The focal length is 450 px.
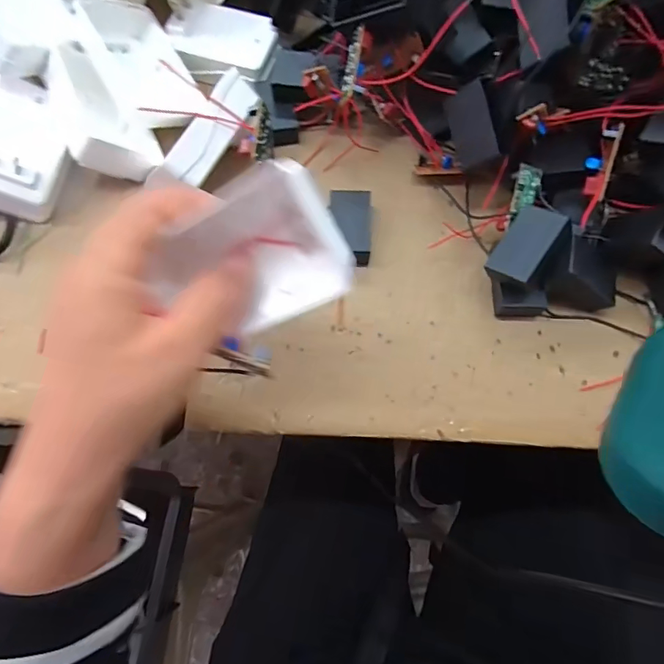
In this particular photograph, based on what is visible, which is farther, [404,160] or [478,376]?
[404,160]

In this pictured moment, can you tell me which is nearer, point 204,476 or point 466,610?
point 466,610

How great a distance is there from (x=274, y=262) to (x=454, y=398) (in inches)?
5.95

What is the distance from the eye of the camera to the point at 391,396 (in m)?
0.283

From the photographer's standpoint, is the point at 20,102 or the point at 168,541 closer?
the point at 20,102

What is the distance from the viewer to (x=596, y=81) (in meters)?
0.283

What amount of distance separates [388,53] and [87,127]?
0.215 m

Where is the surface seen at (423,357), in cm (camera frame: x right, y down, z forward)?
(5.9, 1.6, 29.4)

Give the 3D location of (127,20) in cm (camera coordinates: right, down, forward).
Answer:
(-15.3, -23.3, 33.7)

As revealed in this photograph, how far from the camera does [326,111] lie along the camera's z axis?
33.2 centimetres

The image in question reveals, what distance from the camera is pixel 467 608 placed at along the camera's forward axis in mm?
403

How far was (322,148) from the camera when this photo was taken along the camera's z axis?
1.112ft

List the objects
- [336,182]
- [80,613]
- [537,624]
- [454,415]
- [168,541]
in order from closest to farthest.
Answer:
[80,613] < [454,415] < [336,182] < [537,624] < [168,541]

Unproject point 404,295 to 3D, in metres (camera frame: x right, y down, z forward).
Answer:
(0.049, -0.025, 0.305)

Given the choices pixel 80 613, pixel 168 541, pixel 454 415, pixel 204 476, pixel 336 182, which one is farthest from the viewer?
pixel 204 476

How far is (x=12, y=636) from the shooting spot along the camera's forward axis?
17.8 cm

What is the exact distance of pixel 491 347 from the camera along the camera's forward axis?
296mm

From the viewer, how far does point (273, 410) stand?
283 millimetres

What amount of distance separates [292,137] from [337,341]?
0.530 feet

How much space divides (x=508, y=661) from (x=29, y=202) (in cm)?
50.1

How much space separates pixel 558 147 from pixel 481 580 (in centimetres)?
36.6

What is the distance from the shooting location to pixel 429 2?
0.285m

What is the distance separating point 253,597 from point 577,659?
0.274 m
